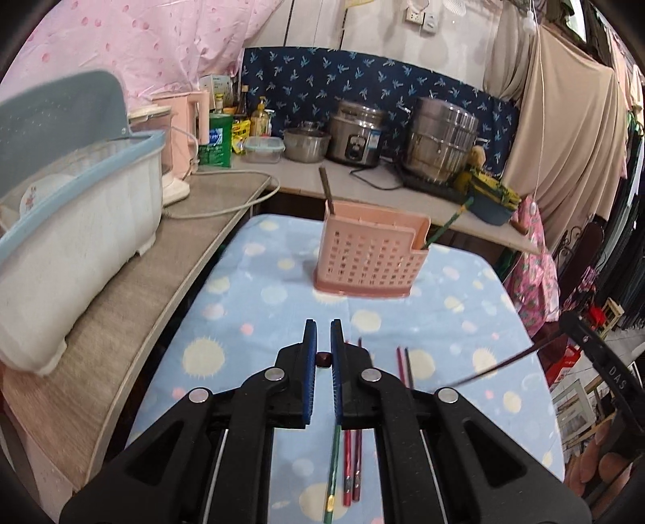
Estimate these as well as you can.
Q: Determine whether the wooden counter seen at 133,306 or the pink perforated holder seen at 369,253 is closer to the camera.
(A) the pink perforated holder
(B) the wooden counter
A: B
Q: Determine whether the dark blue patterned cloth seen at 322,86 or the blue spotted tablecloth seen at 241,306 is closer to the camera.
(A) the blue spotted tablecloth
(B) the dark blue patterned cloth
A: A
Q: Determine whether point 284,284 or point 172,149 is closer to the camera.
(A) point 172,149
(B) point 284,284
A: B
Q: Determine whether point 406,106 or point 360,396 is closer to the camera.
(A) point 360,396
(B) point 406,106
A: A
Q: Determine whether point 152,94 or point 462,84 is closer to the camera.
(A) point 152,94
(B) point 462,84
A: A
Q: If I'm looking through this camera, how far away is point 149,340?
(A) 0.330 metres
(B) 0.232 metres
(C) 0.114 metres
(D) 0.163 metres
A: B
